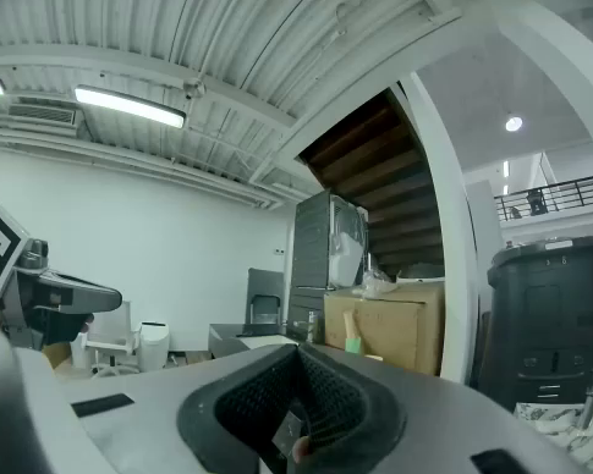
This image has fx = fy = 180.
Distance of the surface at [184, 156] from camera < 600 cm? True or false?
True.

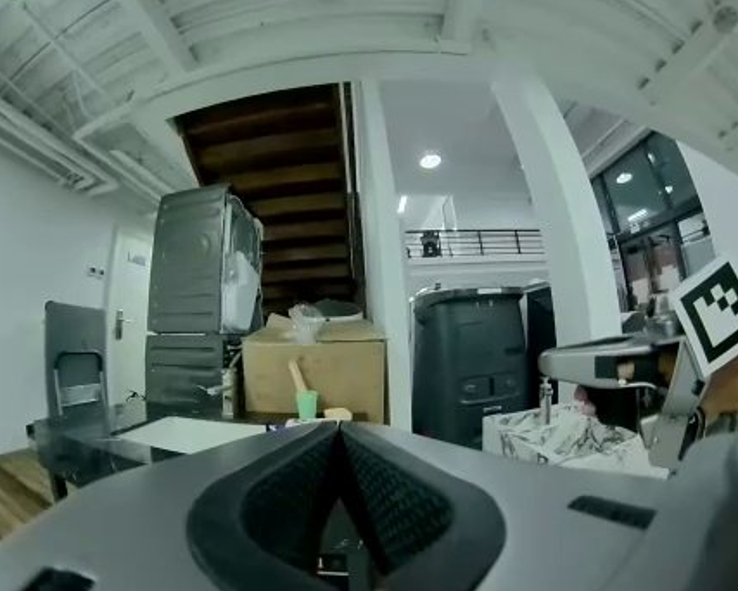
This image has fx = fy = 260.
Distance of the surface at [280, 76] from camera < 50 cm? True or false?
False.

